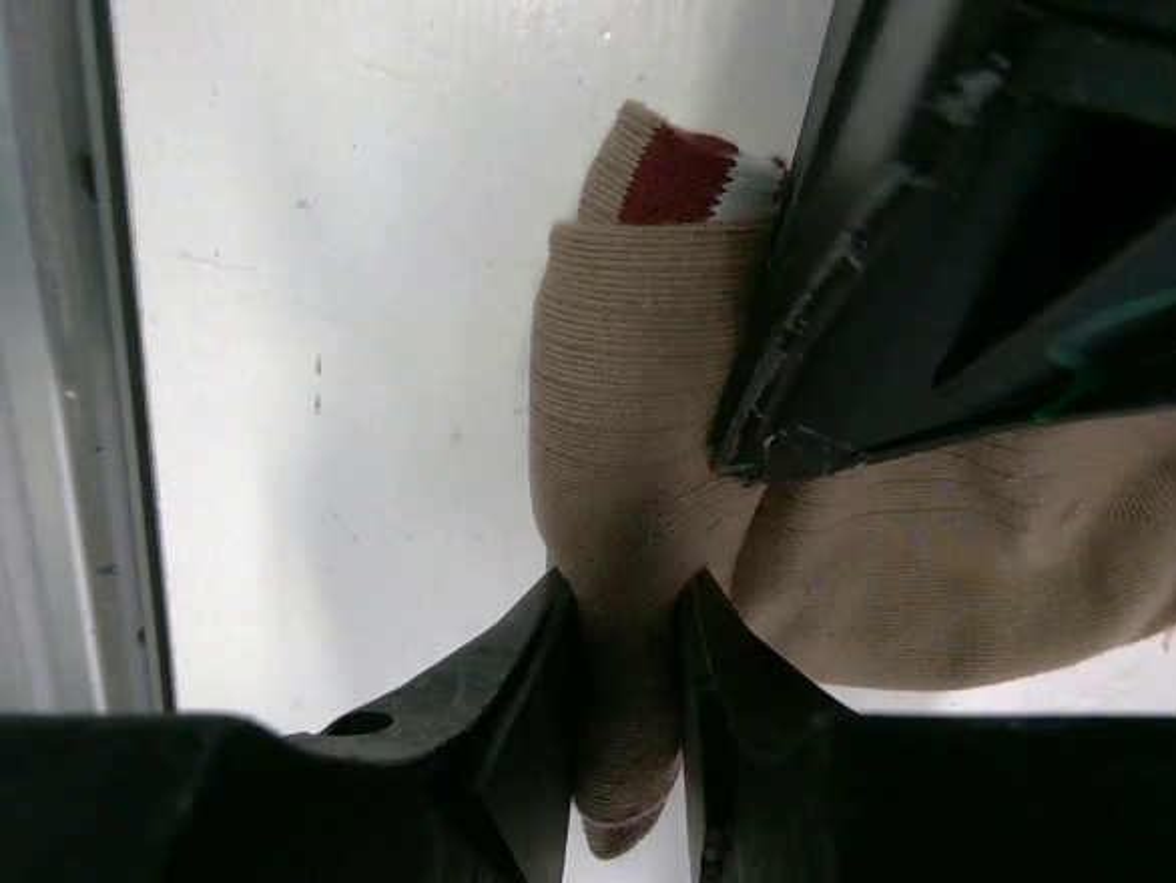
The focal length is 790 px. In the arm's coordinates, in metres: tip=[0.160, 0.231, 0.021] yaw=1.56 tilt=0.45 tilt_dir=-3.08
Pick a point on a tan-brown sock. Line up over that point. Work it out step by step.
Tan-brown sock: pixel (643, 402)
Where the gripper would land: (630, 575)
Offset right in the picture: about 0.005 m
Offset up in the picture: about 0.044 m
Picture right, in the arm's axes = (cos(yaw), sin(yaw)) = (cos(1.56), sin(1.56)) = (0.011, 1.000)
Picture up, in the arm's axes = (-sin(yaw), cos(yaw)) = (-1.000, 0.011)
Move = offset right * picture right + offset up * picture up = 0.005 * (0.011, 1.000) + 0.044 * (-1.000, 0.011) = (-0.044, 0.005) m
Target = tip + move = (0.160, 0.231) + (-0.044, 0.005) = (0.116, 0.236) m
Distance to move = sqrt((-0.044)^2 + 0.005^2) = 0.044 m
Lined up already (within 0.02 m)? 0.044 >= 0.02, so no
